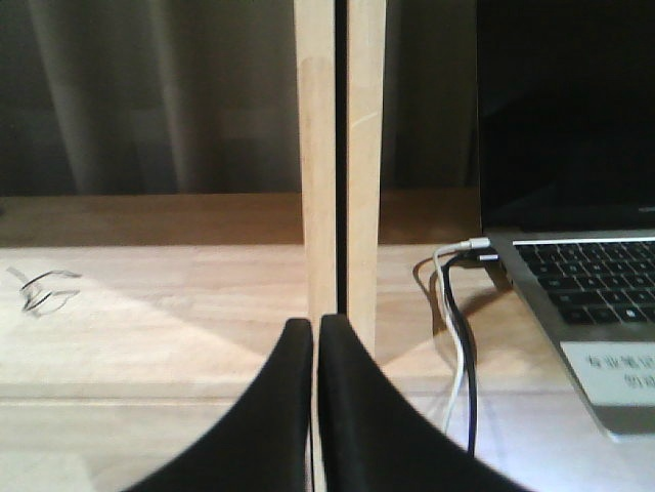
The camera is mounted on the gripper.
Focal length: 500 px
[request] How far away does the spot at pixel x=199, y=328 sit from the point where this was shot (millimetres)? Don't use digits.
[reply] Three hundred seventy-one millimetres
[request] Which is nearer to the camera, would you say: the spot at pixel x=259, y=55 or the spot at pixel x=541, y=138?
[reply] The spot at pixel x=541, y=138
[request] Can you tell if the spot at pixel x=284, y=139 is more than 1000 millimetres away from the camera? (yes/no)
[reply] No
